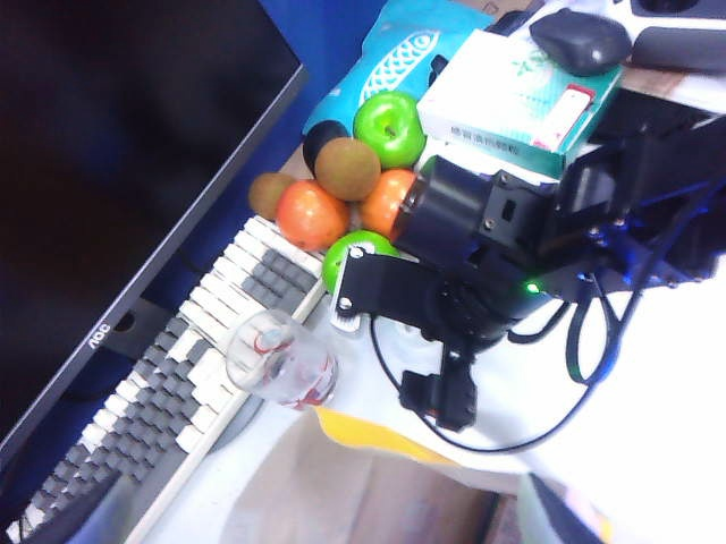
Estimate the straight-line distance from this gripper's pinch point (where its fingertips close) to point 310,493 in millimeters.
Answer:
136

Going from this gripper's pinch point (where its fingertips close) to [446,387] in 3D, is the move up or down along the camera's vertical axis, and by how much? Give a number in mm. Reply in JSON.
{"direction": "down", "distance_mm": 42}

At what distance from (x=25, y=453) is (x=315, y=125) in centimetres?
50.2

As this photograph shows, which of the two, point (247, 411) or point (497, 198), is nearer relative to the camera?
point (497, 198)

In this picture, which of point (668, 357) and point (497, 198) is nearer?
point (497, 198)

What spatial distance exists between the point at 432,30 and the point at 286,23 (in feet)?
0.570

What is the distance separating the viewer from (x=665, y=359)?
1.331 ft

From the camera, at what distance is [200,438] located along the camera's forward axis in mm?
527

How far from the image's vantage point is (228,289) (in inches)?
22.98

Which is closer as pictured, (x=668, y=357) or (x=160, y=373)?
(x=668, y=357)

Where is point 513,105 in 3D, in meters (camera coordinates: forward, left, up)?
(0.453, -0.123, 0.147)

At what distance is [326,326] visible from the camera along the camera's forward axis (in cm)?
56.7

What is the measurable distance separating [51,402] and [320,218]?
289 mm

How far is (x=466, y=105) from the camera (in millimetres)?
468

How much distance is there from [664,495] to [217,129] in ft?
1.490

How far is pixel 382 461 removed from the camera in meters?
0.250

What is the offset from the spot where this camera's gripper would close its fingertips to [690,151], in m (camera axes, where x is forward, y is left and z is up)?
(0.112, -0.137, 0.087)

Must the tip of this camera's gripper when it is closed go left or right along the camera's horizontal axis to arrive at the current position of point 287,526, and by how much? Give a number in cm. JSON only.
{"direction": "left", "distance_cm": 2.6}

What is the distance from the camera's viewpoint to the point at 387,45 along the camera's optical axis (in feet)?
2.082

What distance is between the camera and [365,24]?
68.3cm

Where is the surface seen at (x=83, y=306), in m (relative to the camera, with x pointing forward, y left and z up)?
(0.429, 0.239, -0.027)

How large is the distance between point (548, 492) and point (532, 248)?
211 millimetres

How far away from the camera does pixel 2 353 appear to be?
1.304 ft

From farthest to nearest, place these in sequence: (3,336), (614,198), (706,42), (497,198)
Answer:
(706,42), (3,336), (497,198), (614,198)

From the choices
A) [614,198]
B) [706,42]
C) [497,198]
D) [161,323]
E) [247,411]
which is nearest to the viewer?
[614,198]

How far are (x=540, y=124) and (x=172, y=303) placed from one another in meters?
0.449

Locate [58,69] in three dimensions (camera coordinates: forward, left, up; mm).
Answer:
(353, 215, 139)
